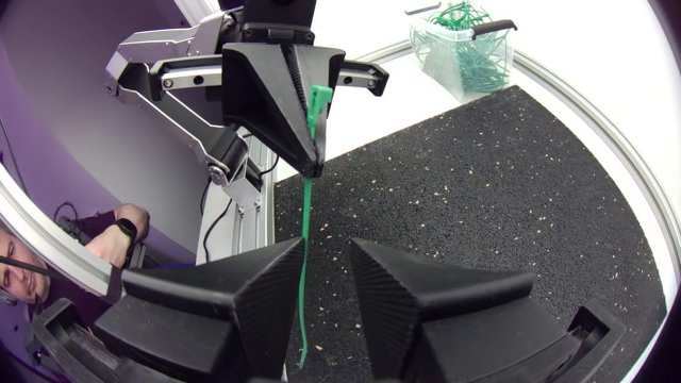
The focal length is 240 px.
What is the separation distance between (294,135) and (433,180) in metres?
0.316

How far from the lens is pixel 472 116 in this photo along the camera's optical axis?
396mm

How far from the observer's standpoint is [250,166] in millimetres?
461

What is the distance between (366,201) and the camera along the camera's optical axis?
38.0 centimetres

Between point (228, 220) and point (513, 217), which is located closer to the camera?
point (513, 217)

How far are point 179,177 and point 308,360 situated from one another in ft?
5.923

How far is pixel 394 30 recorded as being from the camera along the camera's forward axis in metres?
0.646

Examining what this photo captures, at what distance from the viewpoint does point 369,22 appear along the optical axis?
62.3 centimetres

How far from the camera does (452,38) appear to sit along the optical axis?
1.035 feet

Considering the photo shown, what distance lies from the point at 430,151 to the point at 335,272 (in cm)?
25.1

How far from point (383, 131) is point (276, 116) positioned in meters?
0.412

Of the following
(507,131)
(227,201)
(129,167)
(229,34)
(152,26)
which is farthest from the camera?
(152,26)

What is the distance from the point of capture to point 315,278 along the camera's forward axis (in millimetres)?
330

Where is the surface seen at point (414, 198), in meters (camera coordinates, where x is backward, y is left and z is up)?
(-0.347, -0.126, -0.028)

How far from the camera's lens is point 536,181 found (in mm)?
267

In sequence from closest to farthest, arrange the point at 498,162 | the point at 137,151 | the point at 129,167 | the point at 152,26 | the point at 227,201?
the point at 498,162, the point at 227,201, the point at 129,167, the point at 137,151, the point at 152,26

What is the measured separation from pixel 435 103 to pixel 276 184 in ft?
1.262

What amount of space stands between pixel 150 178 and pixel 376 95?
1727 millimetres

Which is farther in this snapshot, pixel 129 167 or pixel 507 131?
pixel 129 167

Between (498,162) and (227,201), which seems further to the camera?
(227,201)

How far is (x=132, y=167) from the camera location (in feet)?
3.932

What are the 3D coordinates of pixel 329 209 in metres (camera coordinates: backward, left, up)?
(-0.401, 0.002, -0.049)

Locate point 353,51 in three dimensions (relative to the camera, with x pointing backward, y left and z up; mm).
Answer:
(-685, -73, 403)
